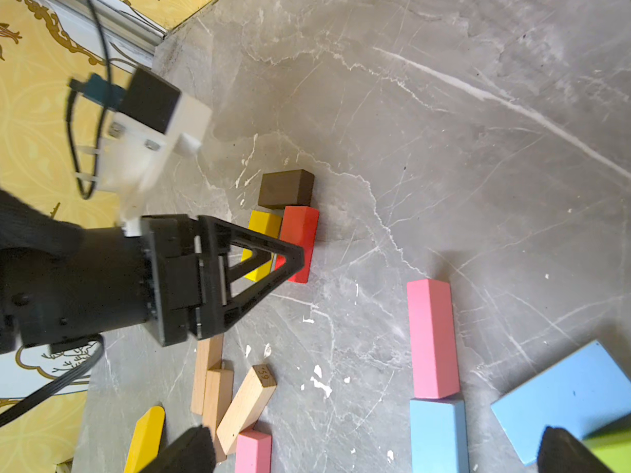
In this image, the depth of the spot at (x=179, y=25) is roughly 663 millimeters.
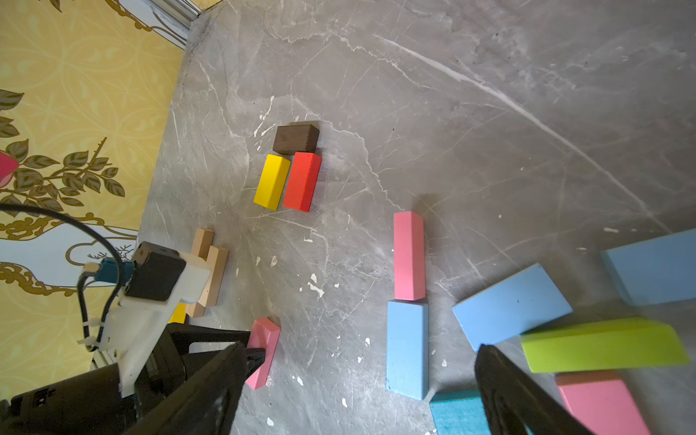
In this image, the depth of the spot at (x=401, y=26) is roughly 252 millimeters.
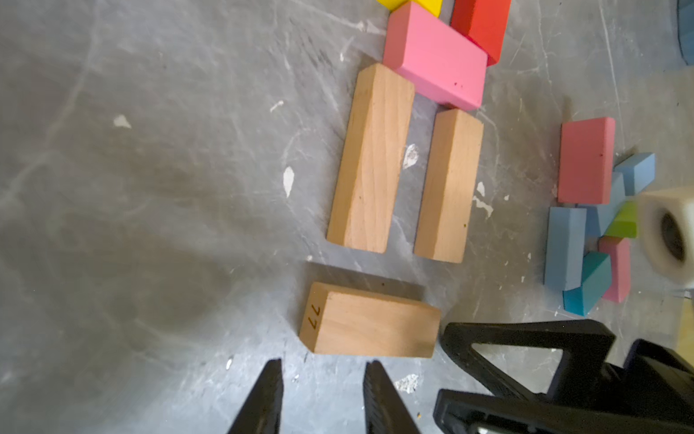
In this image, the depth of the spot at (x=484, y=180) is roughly 203 millimeters.
